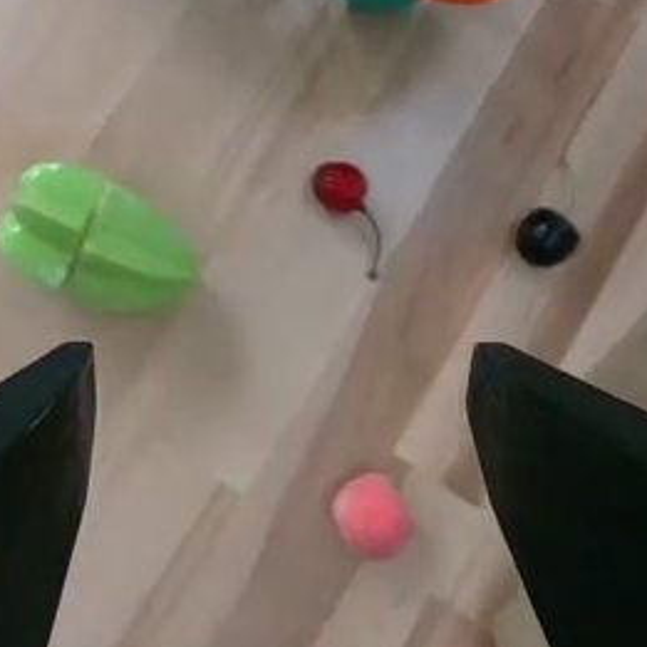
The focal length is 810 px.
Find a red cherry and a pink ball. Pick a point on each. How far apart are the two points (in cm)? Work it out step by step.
Red cherry: at (338, 184), depth ≈ 34.3 cm
Pink ball: at (373, 514), depth ≈ 31.5 cm
Difference across the image ≈ 13.2 cm
Depth difference = 34.3 − 31.5 = 2.8 cm
Straight-line distance = √(difference across the image² + depth difference²) = √(13.2² + 2.8²) = 13.5 cm
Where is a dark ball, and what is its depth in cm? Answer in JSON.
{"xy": [549, 236], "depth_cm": 34.3}
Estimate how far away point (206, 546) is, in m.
0.330
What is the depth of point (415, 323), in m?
0.349
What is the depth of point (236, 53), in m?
0.359
